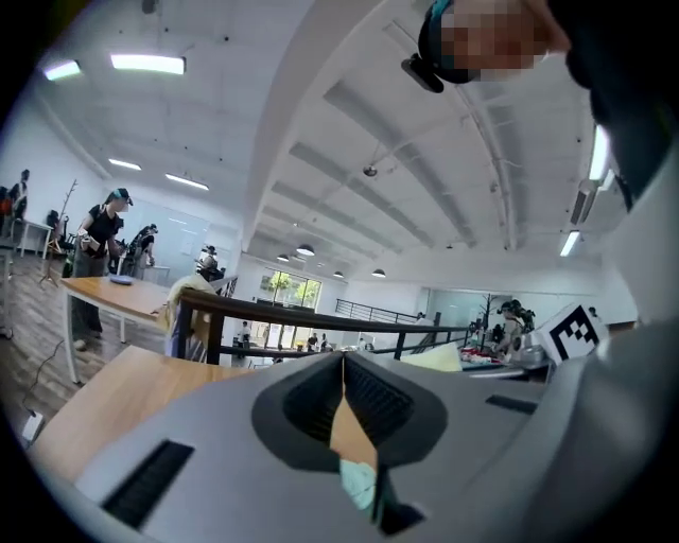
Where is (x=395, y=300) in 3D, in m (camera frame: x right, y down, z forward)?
(2.030, 0.983, 5.490)

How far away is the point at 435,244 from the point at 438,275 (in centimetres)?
111.5

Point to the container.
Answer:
(360, 483)

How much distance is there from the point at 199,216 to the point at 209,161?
56.92 inches

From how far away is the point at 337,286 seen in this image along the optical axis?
640.0 cm

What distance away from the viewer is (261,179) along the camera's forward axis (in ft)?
4.81

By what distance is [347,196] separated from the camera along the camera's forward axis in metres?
3.78

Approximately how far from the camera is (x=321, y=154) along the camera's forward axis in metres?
2.71

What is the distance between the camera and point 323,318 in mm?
867

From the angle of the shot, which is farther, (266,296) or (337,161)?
(266,296)

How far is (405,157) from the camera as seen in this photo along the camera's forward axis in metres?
2.16

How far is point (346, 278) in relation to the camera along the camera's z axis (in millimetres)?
6625

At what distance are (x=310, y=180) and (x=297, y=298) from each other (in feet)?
12.98

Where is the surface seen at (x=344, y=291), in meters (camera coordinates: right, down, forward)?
(0.235, 0.729, 6.458)

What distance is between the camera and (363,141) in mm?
2229

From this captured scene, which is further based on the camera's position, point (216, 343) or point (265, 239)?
point (265, 239)

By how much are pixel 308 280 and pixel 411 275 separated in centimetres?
378.2

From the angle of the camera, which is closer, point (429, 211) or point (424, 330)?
point (424, 330)
